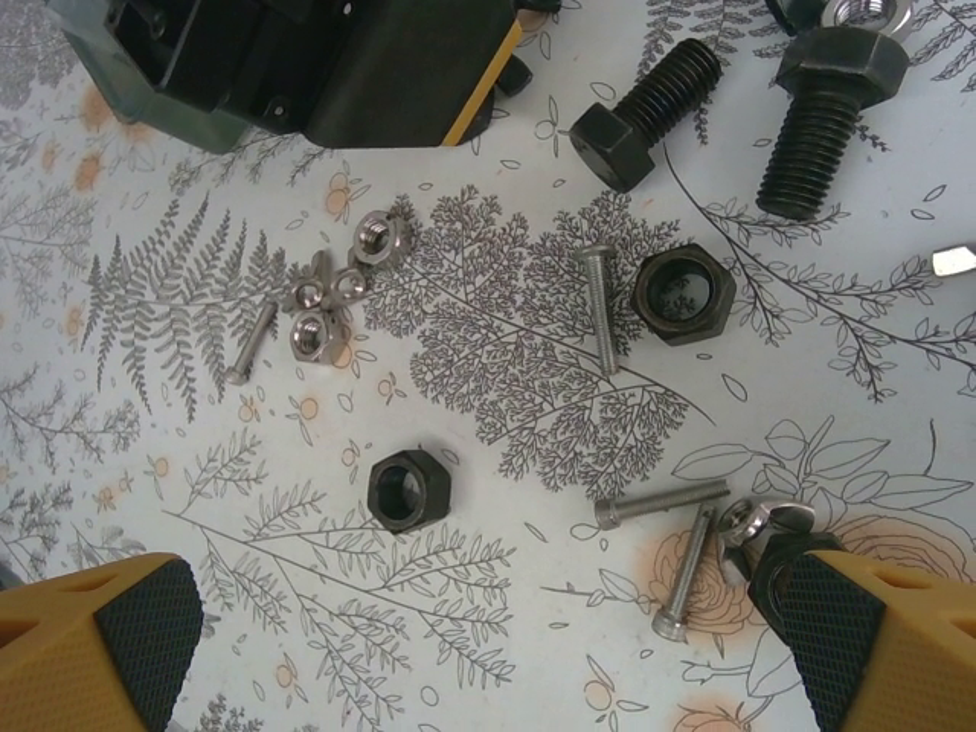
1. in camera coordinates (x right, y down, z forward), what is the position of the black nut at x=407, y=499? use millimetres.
(-27, 45, 199)
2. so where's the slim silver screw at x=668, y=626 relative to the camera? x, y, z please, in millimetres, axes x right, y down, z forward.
(45, 66, 150)
